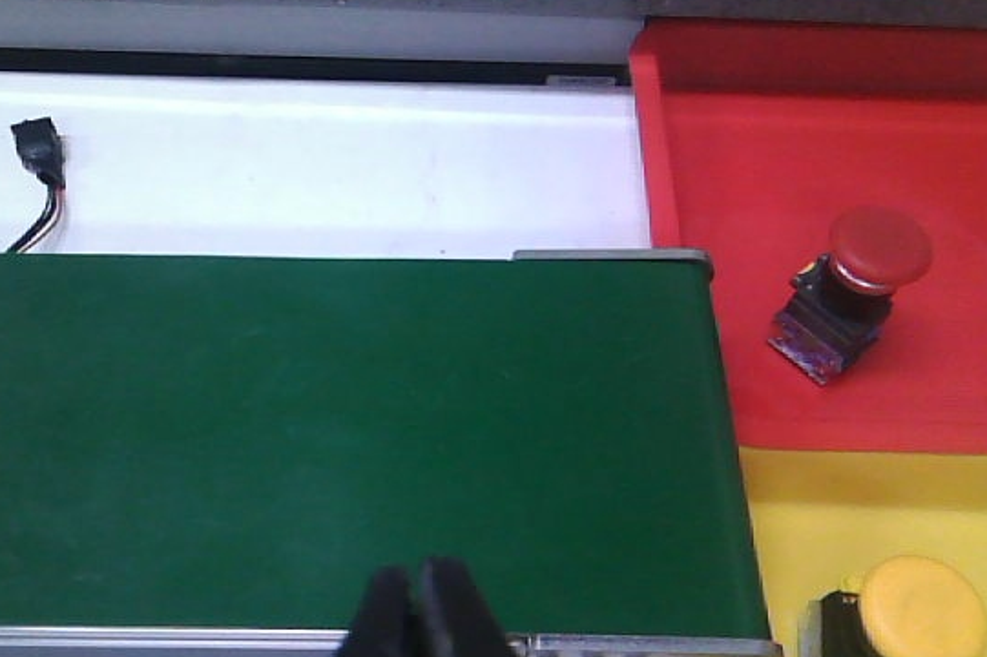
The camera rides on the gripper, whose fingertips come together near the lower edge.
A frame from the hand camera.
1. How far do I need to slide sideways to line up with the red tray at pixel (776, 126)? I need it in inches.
7.4in to the right
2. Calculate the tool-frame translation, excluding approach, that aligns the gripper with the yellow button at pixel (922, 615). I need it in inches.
6.0in to the right; 3.6in down
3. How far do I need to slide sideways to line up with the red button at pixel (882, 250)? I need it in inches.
6.9in to the right
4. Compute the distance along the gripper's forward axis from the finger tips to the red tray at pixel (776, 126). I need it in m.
0.407m
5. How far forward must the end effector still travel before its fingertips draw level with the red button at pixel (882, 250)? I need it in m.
0.247m
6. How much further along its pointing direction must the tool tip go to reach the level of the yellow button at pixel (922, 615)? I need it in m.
0.138m
